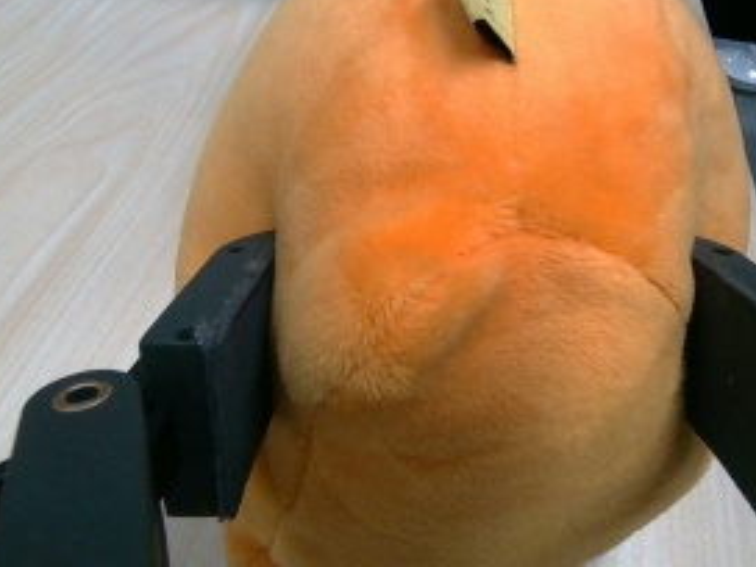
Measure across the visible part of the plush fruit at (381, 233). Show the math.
True size ≈ 10.2 cm
Edge pixels: (182, 233), (746, 233)
Size in the image = 746 - 182 = 564 px
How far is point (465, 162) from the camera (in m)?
0.070
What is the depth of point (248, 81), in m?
0.093
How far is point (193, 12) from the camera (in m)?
0.285
